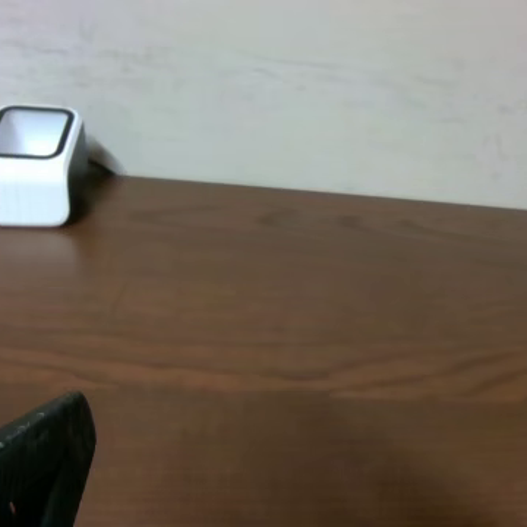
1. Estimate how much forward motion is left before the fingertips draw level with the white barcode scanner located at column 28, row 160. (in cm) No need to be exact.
35
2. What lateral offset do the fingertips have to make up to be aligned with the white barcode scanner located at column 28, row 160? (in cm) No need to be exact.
left 27
